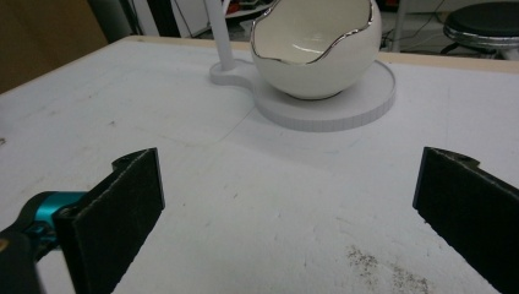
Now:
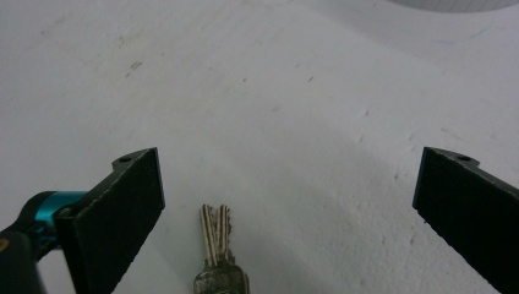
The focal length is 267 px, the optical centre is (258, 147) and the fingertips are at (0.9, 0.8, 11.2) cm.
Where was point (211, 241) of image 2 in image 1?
out of view
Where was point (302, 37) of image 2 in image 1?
[230, 164]
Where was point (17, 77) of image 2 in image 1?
out of view
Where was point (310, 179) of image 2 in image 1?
[235, 280]
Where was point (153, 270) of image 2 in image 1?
out of view
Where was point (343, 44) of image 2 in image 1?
[259, 165]
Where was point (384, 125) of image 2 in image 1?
[293, 223]
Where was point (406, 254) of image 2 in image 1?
out of view
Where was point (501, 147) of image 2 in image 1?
[381, 224]
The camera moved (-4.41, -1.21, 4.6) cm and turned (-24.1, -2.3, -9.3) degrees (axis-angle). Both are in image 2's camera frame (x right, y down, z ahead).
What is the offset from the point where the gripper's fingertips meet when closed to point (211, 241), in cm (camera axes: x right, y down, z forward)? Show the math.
In image 1: out of view, so can't triangulate
Depth ≈ 13.4 cm
Right of the camera = (x - centre x) * depth / focal length = (211 - 258) * 13.4 / 267 = -2.4 cm
Down from the camera = (y - centre y) * depth / focal length = (241 - 147) * 13.4 / 267 = 4.7 cm
Offset = (right, down, depth) - fingertips = (-2.4, 4.7, 13.4) - (0.9, 0.8, 11.2) = (-3.3, 3.9, 2.2) cm
Between the fingers? no
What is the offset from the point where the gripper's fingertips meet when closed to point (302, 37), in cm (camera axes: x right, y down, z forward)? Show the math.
In image 1: (230, 164)
Lens distortion: small
Corrected for the turn = (230, 164) rotated by (24.1, 2.3, 9.3) degrees = (246, 44)
Parallax in x = 246 - 302 = -56 px
Pixels from centre = 246 - 258 = -12 px
Depth = (focal length * move right - pixels from centre * move ahead) / parallax = (267 * (-4.41) - (-12) * 4.6) / (-56) = (-1177.47 - (-55.2)) / (-56) = -1122.27 / (-56) = 20.0 cm
Right of the camera = (x - centre x) * depth / focal length = (302 - 258) * 20.0 / 267 = 3.3 cm
Down from the camera = (y - centre y) * depth / focal length = (37 - 147) * 20.0 / 267 = -8.2 cm
Offset = (right, down, depth) - fingertips = (3.3, -8.2, 20.0) - (0.9, 0.8, 11.2) = (2.4, -9.0, 8.8) cm
Between the fingers? no
